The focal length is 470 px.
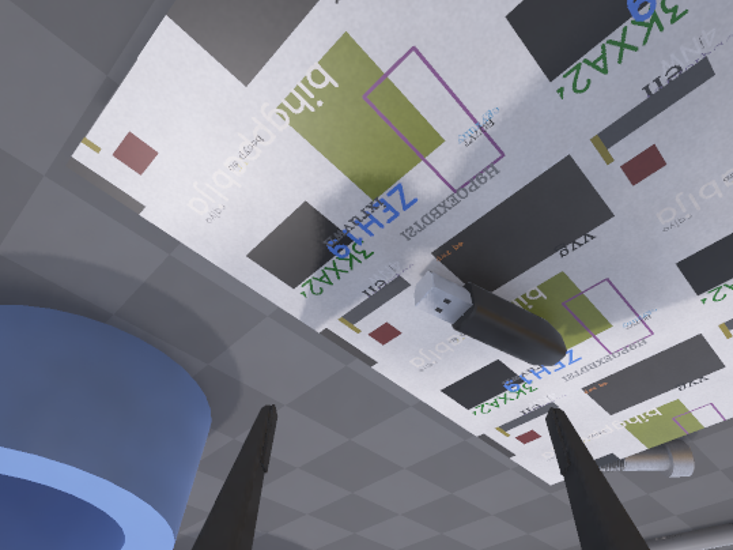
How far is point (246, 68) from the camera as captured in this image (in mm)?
90

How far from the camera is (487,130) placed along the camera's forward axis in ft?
0.316

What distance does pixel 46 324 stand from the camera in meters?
0.157

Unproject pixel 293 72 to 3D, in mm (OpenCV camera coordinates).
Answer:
(-14, -38, 90)

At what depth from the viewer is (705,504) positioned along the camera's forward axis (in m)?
0.249

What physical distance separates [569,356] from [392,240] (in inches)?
2.73

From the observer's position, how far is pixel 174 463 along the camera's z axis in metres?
0.165

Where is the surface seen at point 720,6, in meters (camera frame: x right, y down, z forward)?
(0.062, -0.047, 0.081)

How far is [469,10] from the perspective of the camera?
83 mm

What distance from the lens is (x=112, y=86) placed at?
4.48 inches

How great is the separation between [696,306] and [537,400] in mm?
56

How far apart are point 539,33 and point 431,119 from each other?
2.4 cm

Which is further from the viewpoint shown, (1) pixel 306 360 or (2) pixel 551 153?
(1) pixel 306 360

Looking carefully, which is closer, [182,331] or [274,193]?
[274,193]

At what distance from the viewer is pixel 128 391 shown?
15.7 cm

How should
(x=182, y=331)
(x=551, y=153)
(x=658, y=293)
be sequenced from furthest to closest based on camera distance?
1. (x=182, y=331)
2. (x=658, y=293)
3. (x=551, y=153)

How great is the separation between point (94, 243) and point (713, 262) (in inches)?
6.73

